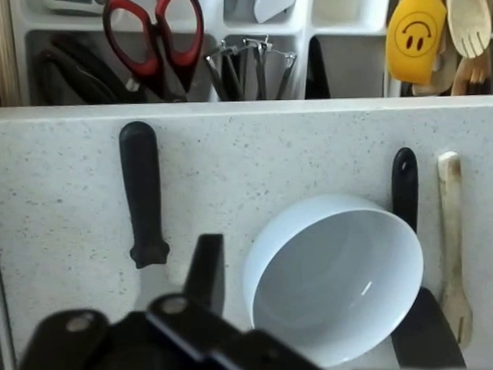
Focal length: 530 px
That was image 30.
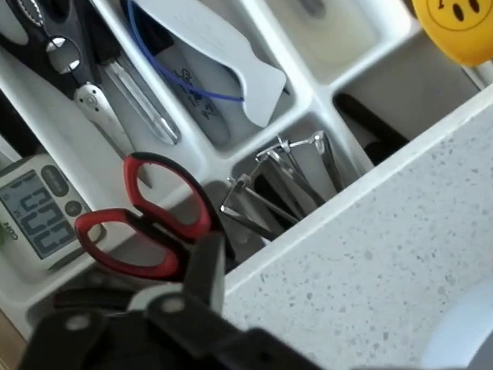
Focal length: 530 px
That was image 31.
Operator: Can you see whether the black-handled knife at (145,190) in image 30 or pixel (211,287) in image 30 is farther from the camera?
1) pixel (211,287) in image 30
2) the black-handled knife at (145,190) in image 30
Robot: 2
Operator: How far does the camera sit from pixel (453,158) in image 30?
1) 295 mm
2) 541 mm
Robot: 2
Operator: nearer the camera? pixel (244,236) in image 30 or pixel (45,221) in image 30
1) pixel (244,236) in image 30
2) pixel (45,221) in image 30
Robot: 2
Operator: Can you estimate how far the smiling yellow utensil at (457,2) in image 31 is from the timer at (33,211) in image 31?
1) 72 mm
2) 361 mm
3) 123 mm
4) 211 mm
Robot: 2
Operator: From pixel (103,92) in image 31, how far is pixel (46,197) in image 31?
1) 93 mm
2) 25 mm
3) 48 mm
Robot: 1
